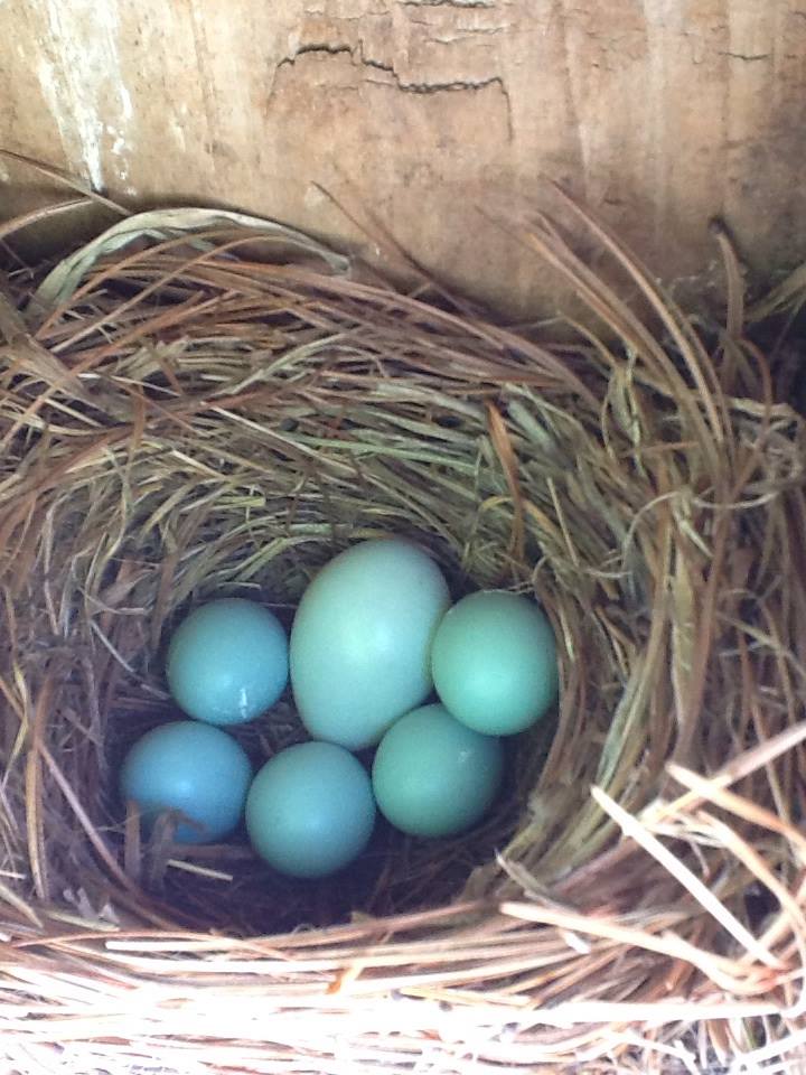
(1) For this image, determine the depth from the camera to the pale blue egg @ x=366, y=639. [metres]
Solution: about 0.232 metres
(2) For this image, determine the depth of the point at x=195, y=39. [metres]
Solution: about 0.217 metres
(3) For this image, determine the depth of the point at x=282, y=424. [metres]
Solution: about 0.242 metres
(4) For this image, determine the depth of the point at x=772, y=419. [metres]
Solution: about 0.210 metres
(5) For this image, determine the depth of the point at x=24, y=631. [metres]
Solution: about 0.230 metres
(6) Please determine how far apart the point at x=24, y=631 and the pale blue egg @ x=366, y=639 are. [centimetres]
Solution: about 4.4 centimetres
